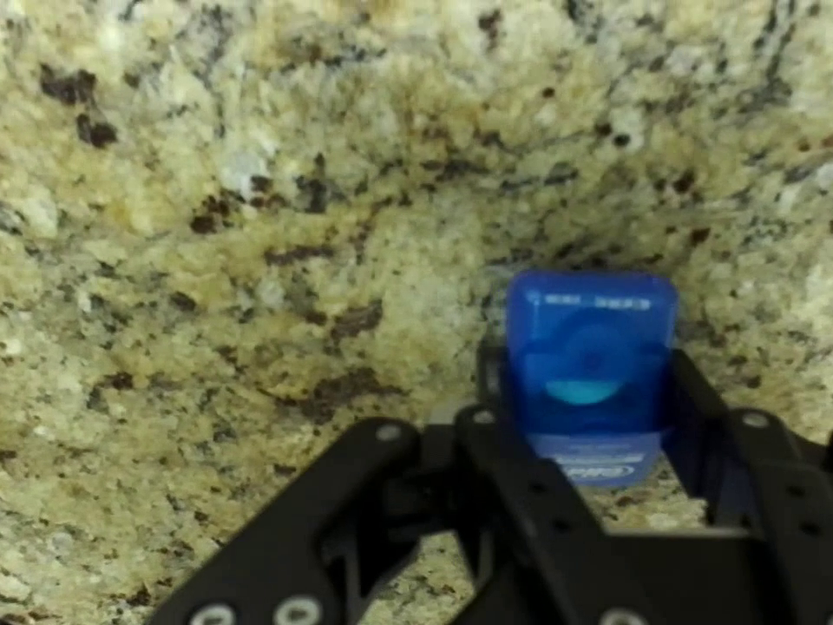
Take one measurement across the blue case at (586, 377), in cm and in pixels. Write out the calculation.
Real span: about 3.8 cm
Edges: (506, 373), (664, 382)
Span in pixels = sqrt((664 - 506)^2 + (382 - 373)^2) = 158 px
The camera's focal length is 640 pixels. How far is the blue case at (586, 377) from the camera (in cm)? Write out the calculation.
Depth = focal length * real span / span in pixels = 640 * 3.8 / 158 = 15.4 cm
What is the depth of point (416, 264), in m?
0.16
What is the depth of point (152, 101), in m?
0.15
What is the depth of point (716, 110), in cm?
14.4
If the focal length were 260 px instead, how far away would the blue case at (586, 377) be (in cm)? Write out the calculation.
Depth = focal length * real span / span in pixels = 260 * 3.8 / 158 = 6.3 cm
